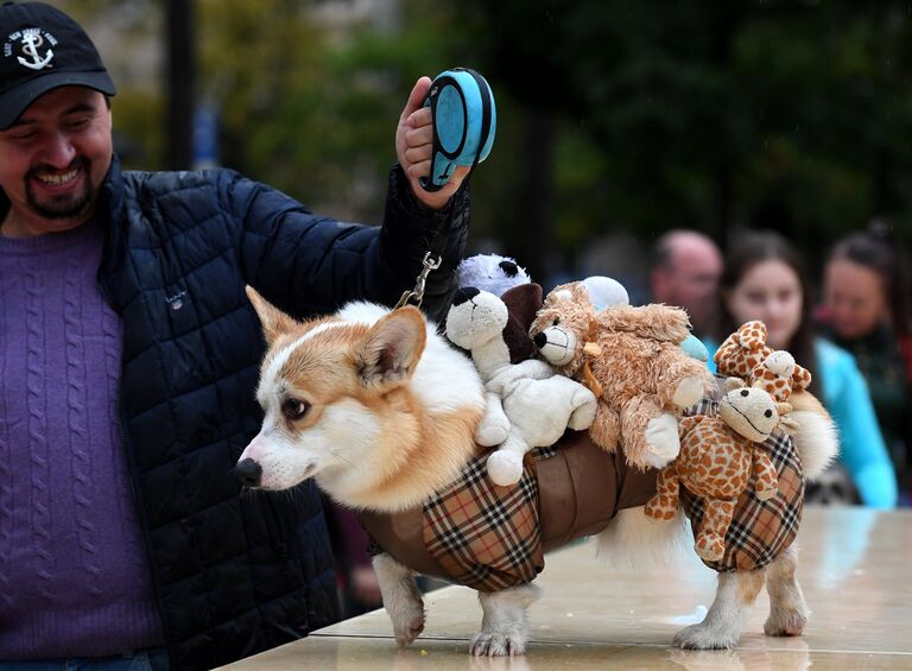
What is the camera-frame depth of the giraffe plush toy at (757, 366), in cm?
644.5
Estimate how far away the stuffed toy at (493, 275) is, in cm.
677.0
